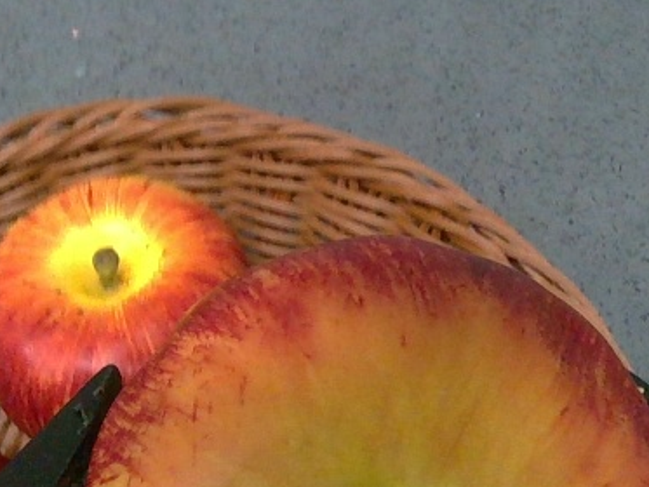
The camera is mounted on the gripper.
From this vantage point, how far off is point (234,96)? [centimetres] Round it. 31
Please report the distance between the lens and the held apple near (394,449). [centimetres] Round it. 7
Depth-wise, which is further back, point (634,308) or point (500,242)? point (634,308)
